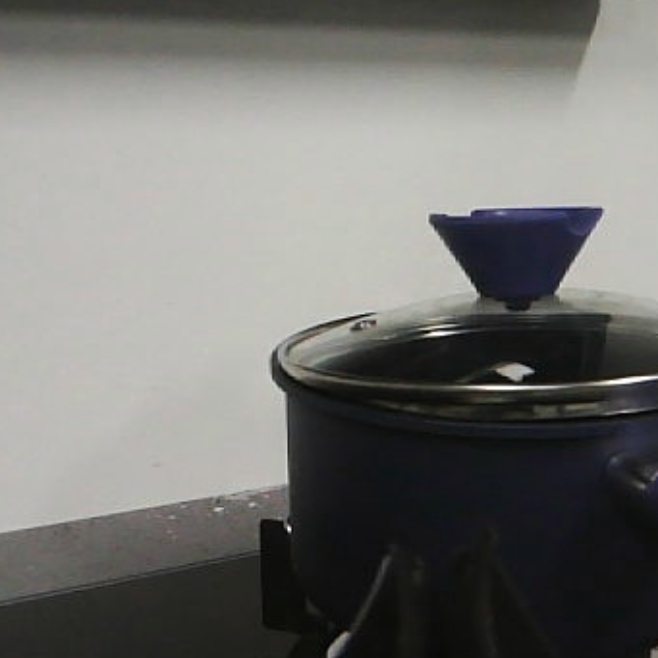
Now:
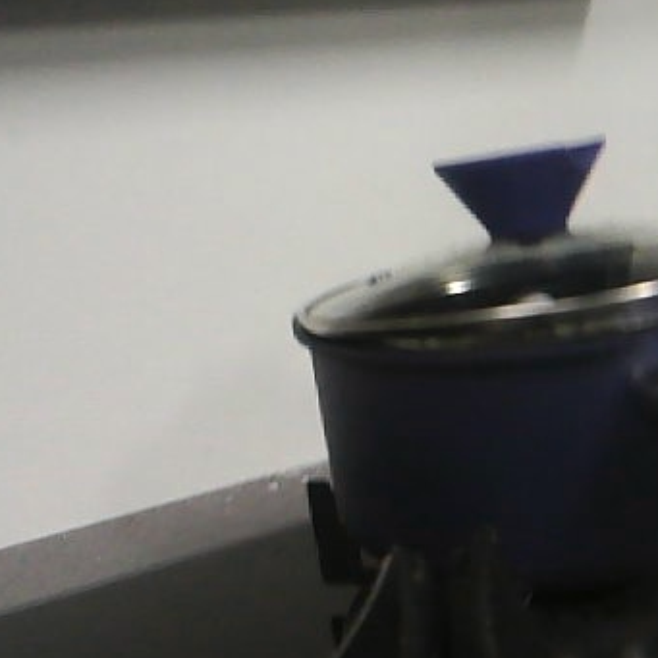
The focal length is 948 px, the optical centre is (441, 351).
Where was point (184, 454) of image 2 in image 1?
[131, 467]
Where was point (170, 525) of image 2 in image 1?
[108, 540]
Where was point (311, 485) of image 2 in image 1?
[265, 523]
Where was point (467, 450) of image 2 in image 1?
[433, 518]
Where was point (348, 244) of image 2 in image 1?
[324, 273]
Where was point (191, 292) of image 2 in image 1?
[160, 304]
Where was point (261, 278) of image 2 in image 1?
[232, 298]
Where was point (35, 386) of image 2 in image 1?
out of view
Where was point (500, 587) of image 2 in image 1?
on the gripper
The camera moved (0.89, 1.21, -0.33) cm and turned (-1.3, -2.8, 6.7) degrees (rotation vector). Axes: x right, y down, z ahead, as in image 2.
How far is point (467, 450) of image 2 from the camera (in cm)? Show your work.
Same point in image 1: (433, 518)
Lens distortion: small
Without the rotation = (433, 518) rotated by (1.3, 2.8, -6.7) degrees = (497, 493)
Shift in y = 493 - 450 = 43 px
Pixels from centre = 493 - 351 = 142 px
Depth = (focal length × move down - pixels from centre × move ahead) / shift = (948 × 1.21 - 142 × (-0.33)) / 43 = (1147.08 - (-46.86)) / 43 = 1193.94 / 43 = 27.8 cm
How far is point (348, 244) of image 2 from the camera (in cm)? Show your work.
Same point in image 1: (324, 273)
Lens distortion: small
Without the rotation = (324, 273) rotated by (1.3, 2.8, -6.7) degrees = (361, 263)
Shift in y = 263 - 244 = 19 px
Pixels from centre = 263 - 351 = -88 px
Depth = (focal length × move down - pixels from centre × move ahead) / shift = (948 × 1.21 - (-88) × (-0.33)) / 19 = (1147.08 - 29.04) / 19 = 1118.04 / 19 = 58.8 cm
